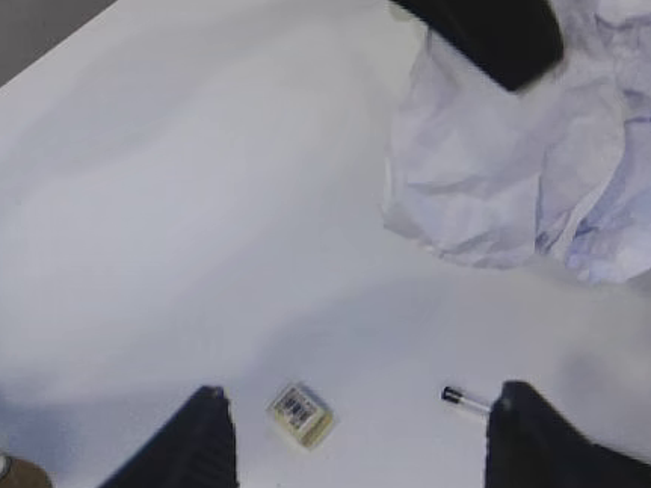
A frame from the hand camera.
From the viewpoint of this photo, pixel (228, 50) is 27.4 inches away.
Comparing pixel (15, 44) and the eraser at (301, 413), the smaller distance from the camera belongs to the eraser at (301, 413).
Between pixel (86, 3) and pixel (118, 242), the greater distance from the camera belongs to pixel (86, 3).
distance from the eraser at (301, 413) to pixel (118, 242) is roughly 9.8 inches
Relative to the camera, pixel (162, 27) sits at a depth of 30.1 inches.
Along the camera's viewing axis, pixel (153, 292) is 21.8 inches out.
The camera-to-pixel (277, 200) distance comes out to 22.0 inches.
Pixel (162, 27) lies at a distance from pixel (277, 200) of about 12.0 inches.
